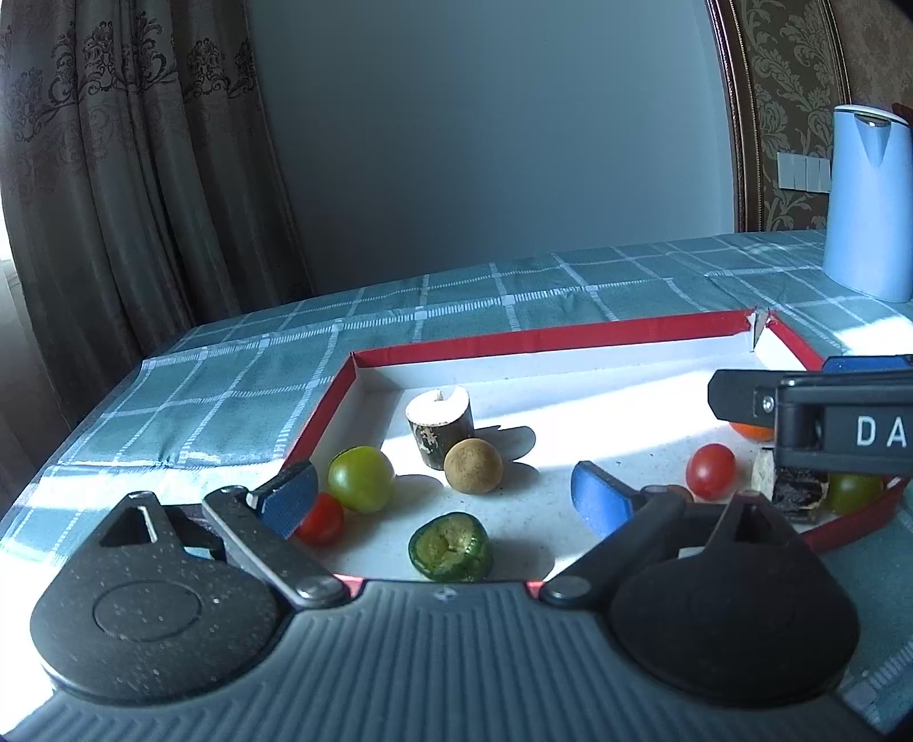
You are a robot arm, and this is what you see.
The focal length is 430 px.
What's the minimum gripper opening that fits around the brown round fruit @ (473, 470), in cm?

around 2.9 centimetres

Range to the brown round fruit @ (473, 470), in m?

around 0.200 metres

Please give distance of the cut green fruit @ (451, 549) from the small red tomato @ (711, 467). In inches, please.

around 5.0 inches

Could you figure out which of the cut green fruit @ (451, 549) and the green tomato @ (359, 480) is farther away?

the green tomato

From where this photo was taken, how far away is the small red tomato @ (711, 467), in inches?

around 6.6 inches

